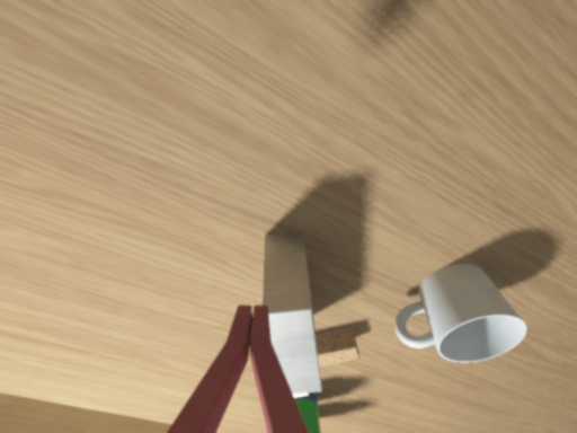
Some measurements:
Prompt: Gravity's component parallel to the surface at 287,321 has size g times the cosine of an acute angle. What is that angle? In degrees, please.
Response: 90 degrees

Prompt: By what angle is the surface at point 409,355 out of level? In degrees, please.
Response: 0 degrees

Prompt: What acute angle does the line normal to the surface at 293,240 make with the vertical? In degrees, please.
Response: 90 degrees

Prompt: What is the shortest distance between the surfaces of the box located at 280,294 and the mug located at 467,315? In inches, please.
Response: 2.9 in

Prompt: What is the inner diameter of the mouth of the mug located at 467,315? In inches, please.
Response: 2.7 in

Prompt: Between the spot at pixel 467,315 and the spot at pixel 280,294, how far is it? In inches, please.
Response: 6.1 in

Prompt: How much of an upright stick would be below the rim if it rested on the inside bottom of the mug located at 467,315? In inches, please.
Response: 2.2 in

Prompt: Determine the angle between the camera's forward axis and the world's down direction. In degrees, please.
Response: 38 degrees

